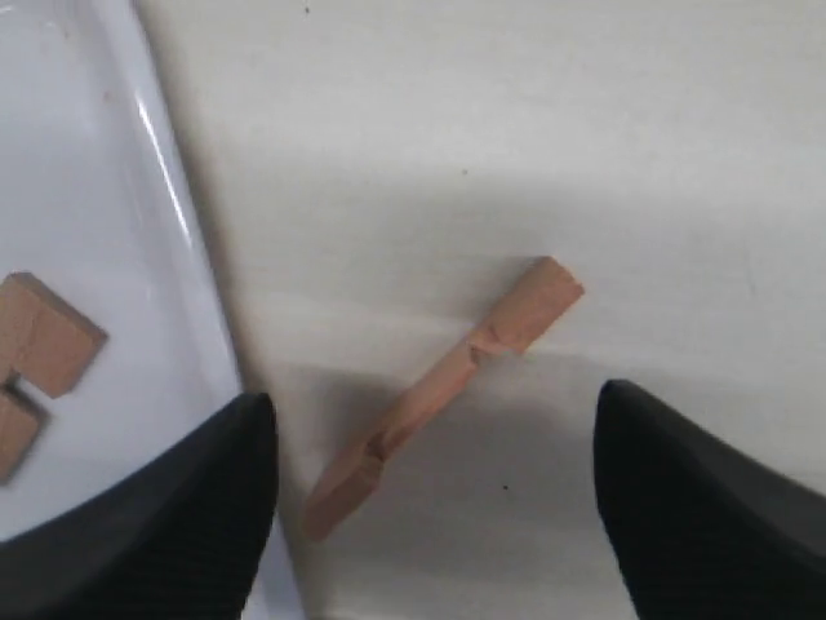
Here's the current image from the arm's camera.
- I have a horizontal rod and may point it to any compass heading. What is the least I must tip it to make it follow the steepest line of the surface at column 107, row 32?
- About 31 degrees.
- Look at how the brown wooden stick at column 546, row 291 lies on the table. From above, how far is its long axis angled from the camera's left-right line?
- About 45 degrees.
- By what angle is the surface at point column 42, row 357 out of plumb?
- About 89 degrees.
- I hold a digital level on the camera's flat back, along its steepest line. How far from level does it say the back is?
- About 10 degrees.
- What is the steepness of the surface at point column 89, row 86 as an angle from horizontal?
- About 5 degrees.
